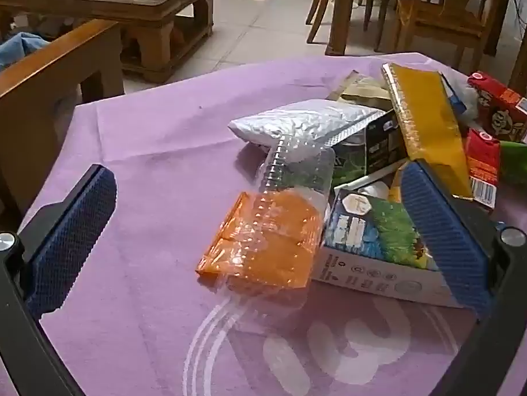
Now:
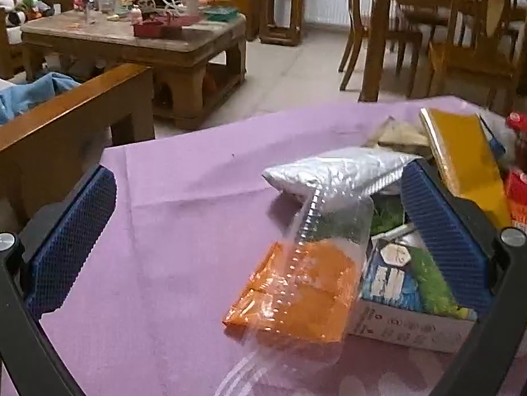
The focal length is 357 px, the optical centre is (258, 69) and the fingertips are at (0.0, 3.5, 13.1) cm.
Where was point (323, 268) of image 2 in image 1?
[288, 216]
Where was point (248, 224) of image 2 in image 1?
[217, 175]
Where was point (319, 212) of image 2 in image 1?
[282, 162]
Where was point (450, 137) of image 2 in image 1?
[411, 92]
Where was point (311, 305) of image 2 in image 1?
[277, 252]
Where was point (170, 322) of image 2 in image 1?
[146, 272]
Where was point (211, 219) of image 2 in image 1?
[181, 171]
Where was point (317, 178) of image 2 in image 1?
[281, 129]
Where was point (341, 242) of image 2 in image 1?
[304, 191]
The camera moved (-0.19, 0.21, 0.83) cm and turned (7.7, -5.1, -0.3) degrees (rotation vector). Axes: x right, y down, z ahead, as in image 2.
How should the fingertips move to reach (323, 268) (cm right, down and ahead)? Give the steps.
Same point in image 1: (288, 216)
Lens distortion: too large to triangulate
Depth by eye ~ 16.2 cm
Right of the camera ~ 3.4 cm
Down from the camera ~ 10.3 cm
From the fingertips = (right, down, depth) - fingertips = (3.4, 10.3, 16.2) - (0.0, 3.5, 13.1) = (3.4, 6.8, 3.1) cm
Would the fingertips close on that exact spot? no
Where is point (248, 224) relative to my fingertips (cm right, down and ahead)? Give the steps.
Same point in image 1: (217, 175)
Lens distortion: too large to triangulate
Depth by eye ~ 23.8 cm
Right of the camera ~ -0.7 cm
Down from the camera ~ 11.1 cm
From the fingertips = (right, down, depth) - fingertips = (-0.7, 11.1, 23.8) - (0.0, 3.5, 13.1) = (-0.7, 7.6, 10.7) cm
Would the fingertips close on that exact spot? no
